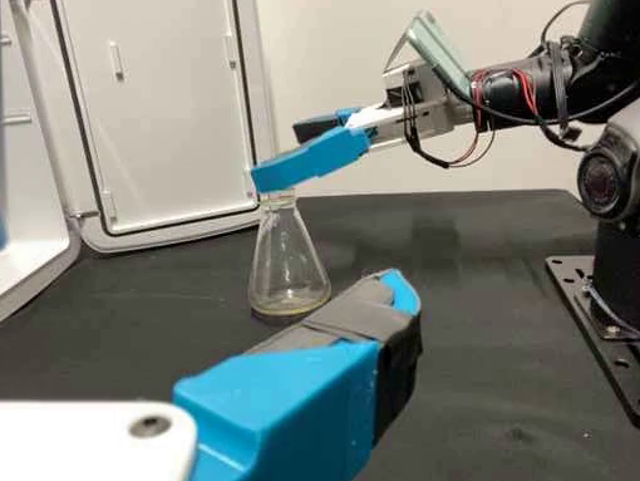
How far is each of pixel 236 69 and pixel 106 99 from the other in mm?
161

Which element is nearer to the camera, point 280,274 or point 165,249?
point 280,274

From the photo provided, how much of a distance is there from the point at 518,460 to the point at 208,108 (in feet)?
1.75

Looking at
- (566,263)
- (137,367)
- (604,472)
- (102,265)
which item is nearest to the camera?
(604,472)

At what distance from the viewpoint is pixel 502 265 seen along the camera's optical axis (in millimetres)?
600

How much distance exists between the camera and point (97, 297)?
604 millimetres

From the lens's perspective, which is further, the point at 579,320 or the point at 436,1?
the point at 436,1

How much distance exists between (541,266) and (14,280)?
54.7 centimetres

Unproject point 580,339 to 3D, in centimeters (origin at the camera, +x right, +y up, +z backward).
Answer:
(20.8, -7.9, -45.9)

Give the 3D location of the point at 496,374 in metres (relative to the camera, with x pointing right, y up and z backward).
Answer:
(0.130, -0.099, -0.422)

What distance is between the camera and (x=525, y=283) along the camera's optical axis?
557mm

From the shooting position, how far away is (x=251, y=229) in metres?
0.77

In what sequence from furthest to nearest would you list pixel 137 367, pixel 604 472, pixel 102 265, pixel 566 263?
pixel 102 265 → pixel 566 263 → pixel 137 367 → pixel 604 472

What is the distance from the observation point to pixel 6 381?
0.47 m

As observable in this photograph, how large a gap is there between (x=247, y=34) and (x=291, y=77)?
0.439ft

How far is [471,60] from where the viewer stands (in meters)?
0.79

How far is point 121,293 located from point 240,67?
1.024ft

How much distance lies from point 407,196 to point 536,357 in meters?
0.44

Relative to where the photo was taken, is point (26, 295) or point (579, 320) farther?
point (26, 295)

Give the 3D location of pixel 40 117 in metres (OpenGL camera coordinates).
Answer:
(-0.323, 0.142, -0.646)

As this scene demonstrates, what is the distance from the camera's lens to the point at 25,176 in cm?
65.7

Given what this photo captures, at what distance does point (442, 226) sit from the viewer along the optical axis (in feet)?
2.36

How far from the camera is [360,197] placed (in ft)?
2.84
